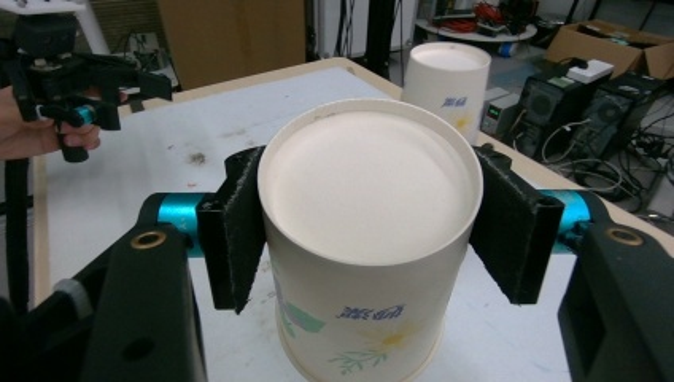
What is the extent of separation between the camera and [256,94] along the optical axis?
60.3cm

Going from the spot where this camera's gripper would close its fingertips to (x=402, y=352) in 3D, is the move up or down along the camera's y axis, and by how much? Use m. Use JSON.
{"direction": "down", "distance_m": 0.040}

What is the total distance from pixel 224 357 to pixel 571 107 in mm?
1643

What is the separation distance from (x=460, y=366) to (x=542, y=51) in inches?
126.73

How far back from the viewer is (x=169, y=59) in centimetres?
210.3

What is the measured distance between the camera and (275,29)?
6.243 ft

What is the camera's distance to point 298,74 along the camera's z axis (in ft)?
2.357

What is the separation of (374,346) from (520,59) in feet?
10.058

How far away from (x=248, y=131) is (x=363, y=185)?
0.451 metres

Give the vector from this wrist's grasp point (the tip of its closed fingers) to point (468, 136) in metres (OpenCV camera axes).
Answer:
(0.083, -0.045, 0.128)

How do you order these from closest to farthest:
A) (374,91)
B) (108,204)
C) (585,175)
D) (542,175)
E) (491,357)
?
(491,357) < (108,204) < (542,175) < (374,91) < (585,175)

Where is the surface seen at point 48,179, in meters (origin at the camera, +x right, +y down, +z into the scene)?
(-0.351, -0.014, 0.418)

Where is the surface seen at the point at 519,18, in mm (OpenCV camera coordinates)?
(1436, -1355, 2700)

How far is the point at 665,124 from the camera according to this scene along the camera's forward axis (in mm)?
1678

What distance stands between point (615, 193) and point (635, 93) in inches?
15.98

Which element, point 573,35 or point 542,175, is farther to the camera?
point 573,35

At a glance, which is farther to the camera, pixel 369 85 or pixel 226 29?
pixel 226 29

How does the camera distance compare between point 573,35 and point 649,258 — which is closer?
point 649,258

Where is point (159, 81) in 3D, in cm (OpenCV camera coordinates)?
(-18.6, -11.4, 36.1)

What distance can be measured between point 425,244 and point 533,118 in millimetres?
1661

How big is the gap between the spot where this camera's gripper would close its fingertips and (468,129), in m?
0.158

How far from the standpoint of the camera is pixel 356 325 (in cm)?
8.8

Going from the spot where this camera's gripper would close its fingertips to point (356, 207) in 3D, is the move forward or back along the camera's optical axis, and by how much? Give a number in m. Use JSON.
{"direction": "back", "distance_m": 0.029}

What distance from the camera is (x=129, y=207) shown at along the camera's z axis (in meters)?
0.383

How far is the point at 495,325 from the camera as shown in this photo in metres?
0.284

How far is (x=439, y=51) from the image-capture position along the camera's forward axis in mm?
244

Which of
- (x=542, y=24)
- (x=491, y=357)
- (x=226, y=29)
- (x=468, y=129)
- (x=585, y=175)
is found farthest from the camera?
(x=542, y=24)
